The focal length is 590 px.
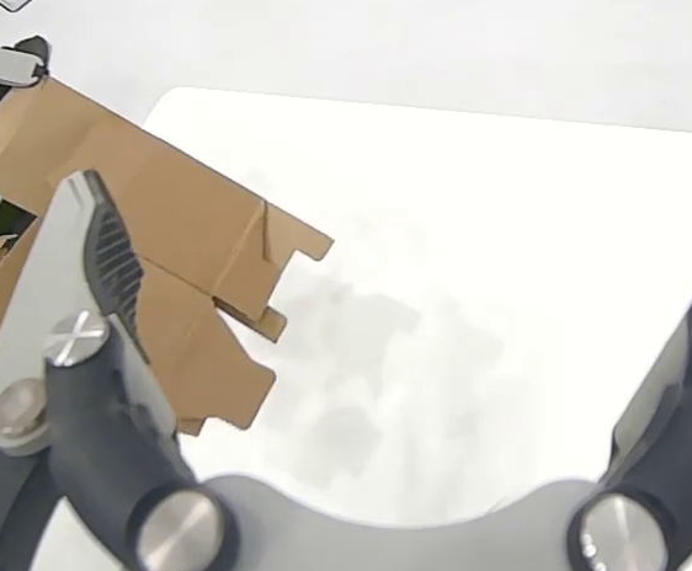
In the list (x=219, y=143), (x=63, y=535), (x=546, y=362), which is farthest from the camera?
(x=219, y=143)

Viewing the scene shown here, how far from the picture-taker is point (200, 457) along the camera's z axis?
0.568m

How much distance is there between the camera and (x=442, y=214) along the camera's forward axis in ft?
1.682

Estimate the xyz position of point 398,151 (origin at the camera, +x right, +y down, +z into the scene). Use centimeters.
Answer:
(4.7, -13.0, 56.8)

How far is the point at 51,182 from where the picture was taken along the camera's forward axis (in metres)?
0.375

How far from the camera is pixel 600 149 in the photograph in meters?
0.445

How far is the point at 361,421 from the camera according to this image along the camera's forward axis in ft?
1.610

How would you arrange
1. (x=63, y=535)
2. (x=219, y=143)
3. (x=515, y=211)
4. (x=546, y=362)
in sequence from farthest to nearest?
(x=219, y=143)
(x=63, y=535)
(x=515, y=211)
(x=546, y=362)

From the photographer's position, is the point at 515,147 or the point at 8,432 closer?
the point at 8,432

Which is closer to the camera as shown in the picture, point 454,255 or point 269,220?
point 269,220

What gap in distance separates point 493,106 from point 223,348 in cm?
108.1

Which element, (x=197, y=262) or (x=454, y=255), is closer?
(x=197, y=262)

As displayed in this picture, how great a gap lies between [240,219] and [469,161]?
22.3cm

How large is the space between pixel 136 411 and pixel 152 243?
1.066ft

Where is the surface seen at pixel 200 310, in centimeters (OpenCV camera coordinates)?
(-9.2, 1.3, 39.5)

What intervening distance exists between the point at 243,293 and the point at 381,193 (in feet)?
0.682

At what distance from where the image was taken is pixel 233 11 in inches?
82.10

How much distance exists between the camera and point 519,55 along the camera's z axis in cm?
131.2

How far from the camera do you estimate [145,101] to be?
209.6 cm

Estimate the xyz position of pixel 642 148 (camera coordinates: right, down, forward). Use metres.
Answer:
(0.229, -0.102, 0.423)

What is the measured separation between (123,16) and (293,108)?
2.283 metres

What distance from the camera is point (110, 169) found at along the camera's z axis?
0.383m

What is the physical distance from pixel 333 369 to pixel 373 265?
0.305ft
